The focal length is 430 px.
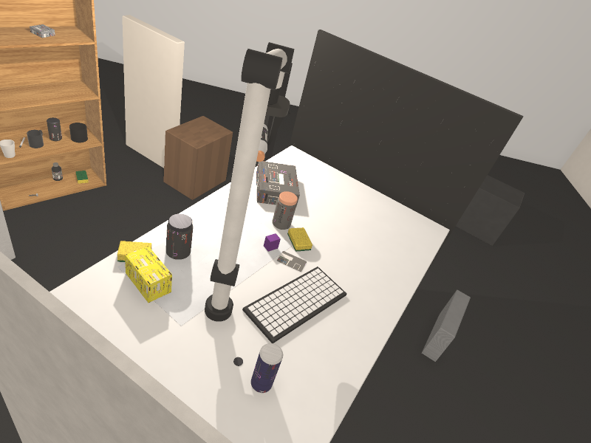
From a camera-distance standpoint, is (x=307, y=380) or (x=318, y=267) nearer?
(x=307, y=380)

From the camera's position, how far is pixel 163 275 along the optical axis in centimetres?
111.2

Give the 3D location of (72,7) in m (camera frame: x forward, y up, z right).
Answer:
(2.225, 1.117, -1.168)

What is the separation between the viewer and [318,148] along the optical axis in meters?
1.855

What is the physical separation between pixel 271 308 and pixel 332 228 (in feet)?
1.516

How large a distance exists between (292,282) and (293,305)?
8.8 centimetres

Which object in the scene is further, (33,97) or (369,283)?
(33,97)

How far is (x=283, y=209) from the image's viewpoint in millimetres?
1407

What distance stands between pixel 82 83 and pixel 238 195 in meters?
2.066

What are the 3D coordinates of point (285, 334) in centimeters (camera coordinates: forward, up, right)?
(114.1, -30.4, -2.7)

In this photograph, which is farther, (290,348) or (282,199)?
(282,199)

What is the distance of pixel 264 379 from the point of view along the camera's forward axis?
3.165 ft

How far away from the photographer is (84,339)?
1.976 feet

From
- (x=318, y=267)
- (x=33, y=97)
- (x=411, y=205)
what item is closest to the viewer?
(x=318, y=267)

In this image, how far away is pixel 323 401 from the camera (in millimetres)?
1028

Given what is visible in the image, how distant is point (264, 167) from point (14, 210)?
5.581ft

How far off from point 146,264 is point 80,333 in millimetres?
527

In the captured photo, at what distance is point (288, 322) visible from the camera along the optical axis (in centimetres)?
116.0

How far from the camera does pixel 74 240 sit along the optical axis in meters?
2.372

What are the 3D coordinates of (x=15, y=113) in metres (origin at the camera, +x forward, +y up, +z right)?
(2.357, 0.599, -1.547)

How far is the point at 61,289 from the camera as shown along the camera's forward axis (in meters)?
1.099

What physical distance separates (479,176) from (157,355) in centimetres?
122.3

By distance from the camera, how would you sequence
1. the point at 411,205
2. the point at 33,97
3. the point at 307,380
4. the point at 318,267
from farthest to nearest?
the point at 33,97 > the point at 411,205 > the point at 318,267 > the point at 307,380
